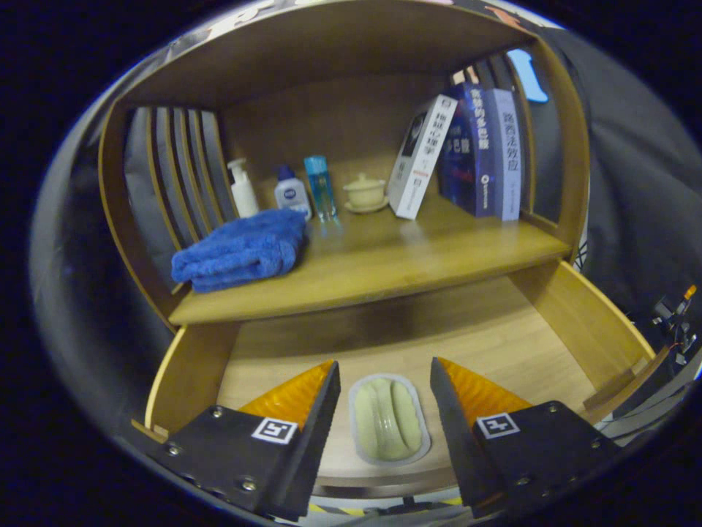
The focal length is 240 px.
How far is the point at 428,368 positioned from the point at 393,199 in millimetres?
322

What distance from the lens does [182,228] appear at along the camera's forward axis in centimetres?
30.2

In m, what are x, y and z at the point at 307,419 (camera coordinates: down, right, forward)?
(0.072, -0.021, 0.077)

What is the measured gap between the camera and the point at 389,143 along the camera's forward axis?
0.464 meters

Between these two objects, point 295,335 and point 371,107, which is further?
point 371,107

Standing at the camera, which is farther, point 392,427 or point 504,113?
point 504,113

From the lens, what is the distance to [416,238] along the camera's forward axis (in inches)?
12.11

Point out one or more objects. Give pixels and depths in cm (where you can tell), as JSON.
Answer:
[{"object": "pulled-out wooden drawer", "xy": [591, 321]}, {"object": "pale green oval soap dish", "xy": [387, 419], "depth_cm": 18.6}]

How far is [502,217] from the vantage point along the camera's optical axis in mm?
314

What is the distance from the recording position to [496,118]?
23.4 cm

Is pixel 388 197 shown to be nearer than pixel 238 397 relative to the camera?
No

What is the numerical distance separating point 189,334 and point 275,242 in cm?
18.8

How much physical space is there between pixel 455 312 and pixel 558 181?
26.0 centimetres

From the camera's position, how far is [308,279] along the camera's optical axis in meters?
0.261

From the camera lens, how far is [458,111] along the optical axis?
0.910ft

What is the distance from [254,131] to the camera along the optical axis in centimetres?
42.9

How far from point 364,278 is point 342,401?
0.162 m

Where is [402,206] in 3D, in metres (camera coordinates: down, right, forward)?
(-0.104, 0.079, 0.364)
